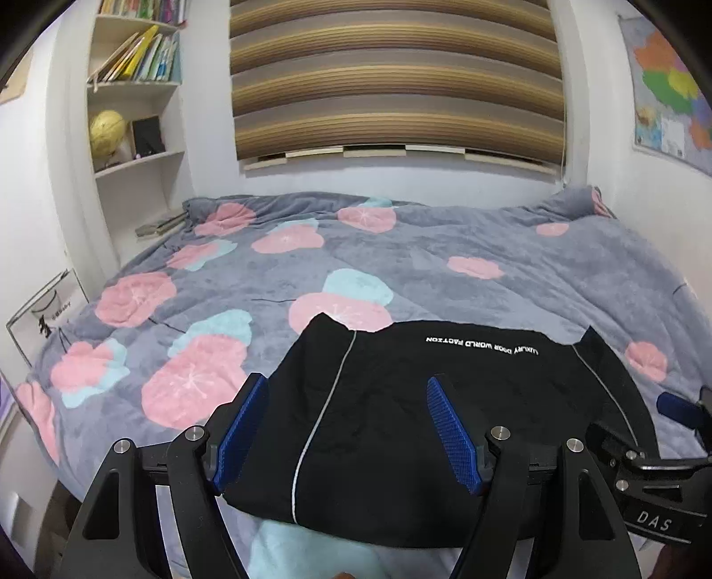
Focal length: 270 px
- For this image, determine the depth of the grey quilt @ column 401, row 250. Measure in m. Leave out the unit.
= 0.750
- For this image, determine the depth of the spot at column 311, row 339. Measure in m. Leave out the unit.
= 0.389
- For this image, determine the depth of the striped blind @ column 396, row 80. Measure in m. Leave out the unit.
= 0.726
